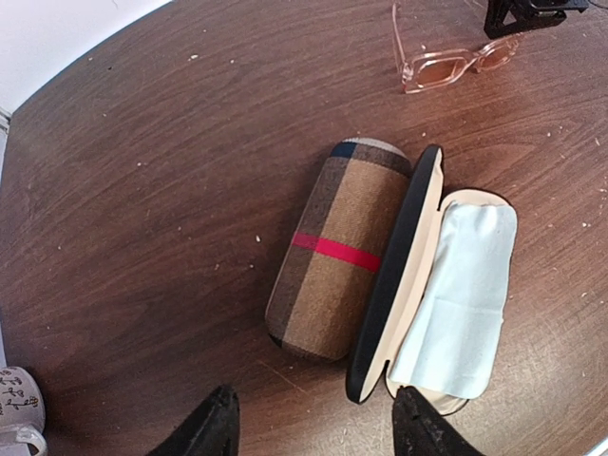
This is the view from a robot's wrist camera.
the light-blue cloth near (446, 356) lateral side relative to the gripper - Right
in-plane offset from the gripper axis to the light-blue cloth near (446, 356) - 3.4 inches to the right / 2.5 inches down
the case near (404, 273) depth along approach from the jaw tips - 2.8 inches
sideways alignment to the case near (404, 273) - 1.7 inches to the right
